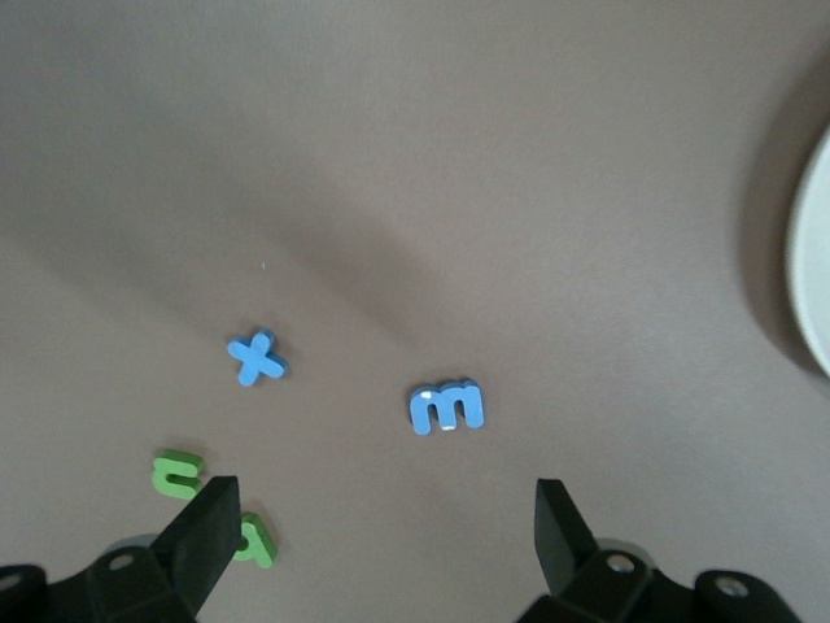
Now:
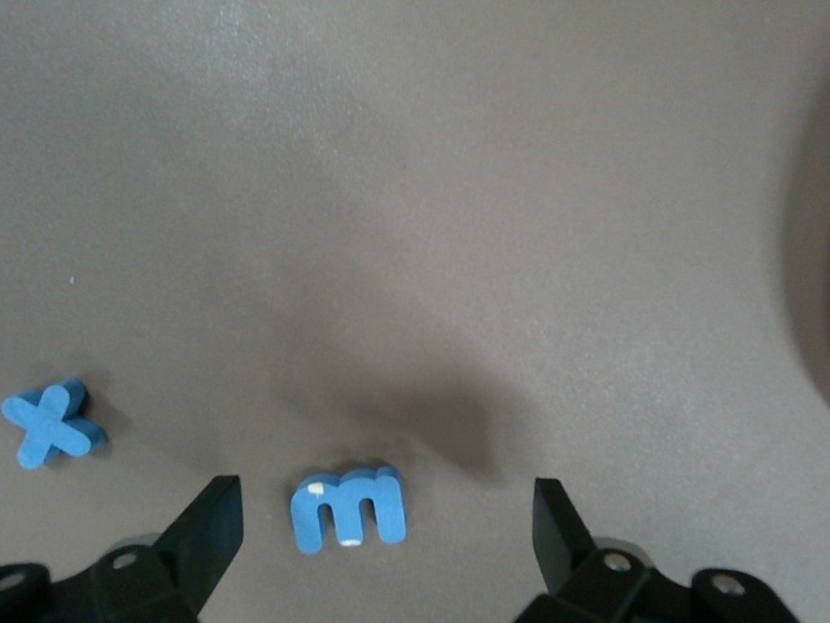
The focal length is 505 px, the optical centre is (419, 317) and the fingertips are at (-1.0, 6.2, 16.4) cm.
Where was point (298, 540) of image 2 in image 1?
[415, 427]
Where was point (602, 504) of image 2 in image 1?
[611, 401]
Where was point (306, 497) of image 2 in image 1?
[420, 400]
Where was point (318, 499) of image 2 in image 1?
[427, 401]
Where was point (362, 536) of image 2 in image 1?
[456, 424]
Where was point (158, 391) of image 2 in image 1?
[321, 335]
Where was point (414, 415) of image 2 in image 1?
[487, 347]
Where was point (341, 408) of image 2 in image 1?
[440, 343]
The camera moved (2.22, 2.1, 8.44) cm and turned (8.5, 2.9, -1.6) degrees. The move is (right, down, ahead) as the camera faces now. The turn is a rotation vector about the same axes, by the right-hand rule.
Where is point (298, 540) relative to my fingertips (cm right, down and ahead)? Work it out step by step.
Match in image 1: (415, 427)
Lens distortion: small
Corrected for the turn = (415, 427) rotated by (-8.5, -2.9, 1.6) degrees = (384, 508)
Disparity in x = 384 - 298 = 86 px
Pixels from centre = 384 - 419 = -35 px
Depth = (focal length * move right - pixels from centre * move ahead) / disparity = (505 * 2.22 - (-35) * 8.44) / 86 = (1121.1 - (-295.4)) / 86 = 1416.5 / 86 = 16.5 cm
Right of the camera = (x - centre x) * depth / focal length = (298 - 419) * 16.5 / 505 = -4.0 cm
Down from the camera = (y - centre y) * depth / focal length = (540 - 317) * 16.5 / 505 = 7.3 cm
From the fingertips = (right, down, depth) - fingertips = (-4.0, 7.3, 16.5) - (-1.0, 6.2, 16.4) = (-3.0, 1.1, 0.1) cm
If I closed now, would that point be between the fingertips? maybe
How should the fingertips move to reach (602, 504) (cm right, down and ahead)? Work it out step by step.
Match in image 1: (611, 401)
Lens distortion: small
Corrected for the turn = (611, 401) rotated by (-8.5, -2.9, 1.6) degrees = (585, 483)
Disparity in y = 483 - 504 = -21 px
Pixels from centre = 483 - 317 = 166 px
Depth = (focal length * move down - pixels from centre * move ahead) / disparity = (505 * 2.1 - 166 * 8.44) / (-21) = (1060.5 - 1401.04) / (-21) = -340.54 / (-21) = 16.2 cm
Right of the camera = (x - centre x) * depth / focal length = (602 - 419) * 16.2 / 505 = 5.9 cm
Down from the camera = (y - centre y) * depth / focal length = (504 - 317) * 16.2 / 505 = 6.0 cm
From the fingertips = (right, down, depth) - fingertips = (5.9, 6.0, 16.2) - (-1.0, 6.2, 16.4) = (6.9, -0.2, -0.2) cm
If I closed now, would that point be between the fingertips? no
